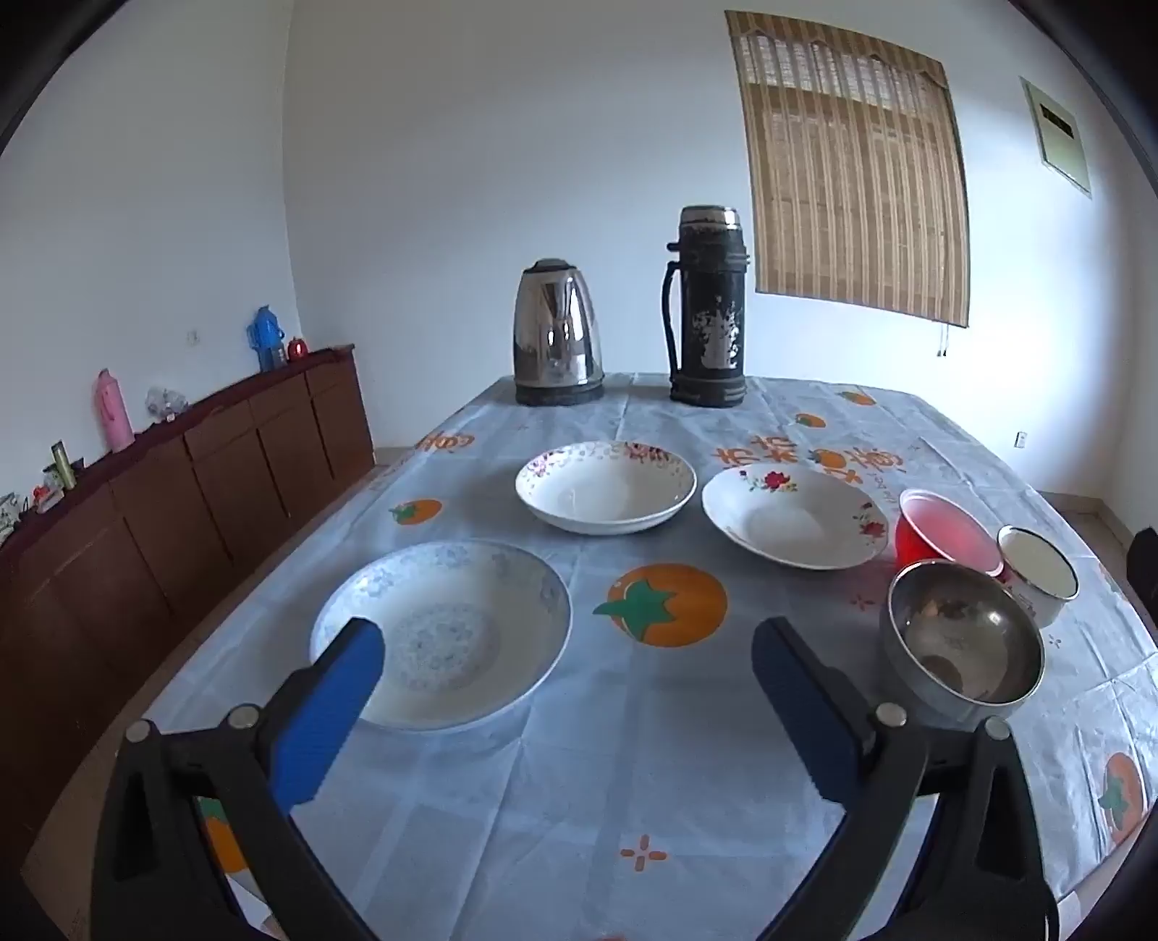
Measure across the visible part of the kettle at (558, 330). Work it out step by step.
Actual size ~ 14.4 cm
Endpoints: (513, 333), (597, 329)
Apparent size = sqrt((597 - 513)**2 + (333 - 329)**2) = 84 px
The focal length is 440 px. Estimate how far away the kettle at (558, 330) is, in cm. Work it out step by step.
Distance from the camera = focal length * actual size / apparent size = 440 * 14.4 / 84 = 75.4 cm
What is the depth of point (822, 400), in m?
0.72
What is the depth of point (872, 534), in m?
0.32
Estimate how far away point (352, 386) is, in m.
2.33
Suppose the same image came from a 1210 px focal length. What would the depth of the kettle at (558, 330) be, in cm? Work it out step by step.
Distance from the camera = focal length * actual size / apparent size = 1210 * 14.4 / 84 = 207.4 cm
